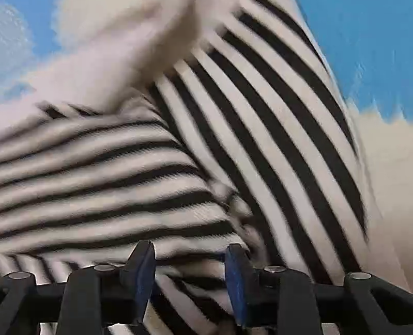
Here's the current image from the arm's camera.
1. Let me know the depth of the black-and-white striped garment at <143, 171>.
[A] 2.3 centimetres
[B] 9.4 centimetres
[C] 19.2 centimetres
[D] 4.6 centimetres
C
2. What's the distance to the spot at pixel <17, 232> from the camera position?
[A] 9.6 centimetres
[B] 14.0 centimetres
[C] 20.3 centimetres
C
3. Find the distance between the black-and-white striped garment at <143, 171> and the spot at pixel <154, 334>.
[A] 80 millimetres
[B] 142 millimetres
A
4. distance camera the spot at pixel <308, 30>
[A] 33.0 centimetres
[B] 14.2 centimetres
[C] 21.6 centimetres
C
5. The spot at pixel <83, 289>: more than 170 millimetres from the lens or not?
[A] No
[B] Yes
A
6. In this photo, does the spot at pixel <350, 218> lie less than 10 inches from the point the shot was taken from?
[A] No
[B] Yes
B
